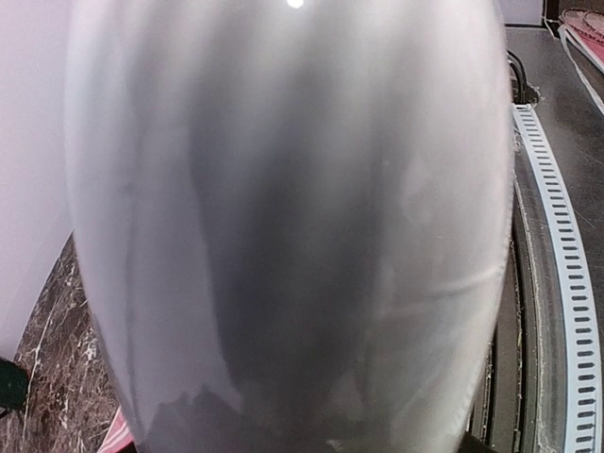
- viewer distance to the spot at (x=544, y=93): 14.6 in
- viewer distance to the spot at (x=80, y=343): 15.2 in
- viewer distance to the spot at (x=42, y=424): 12.5 in
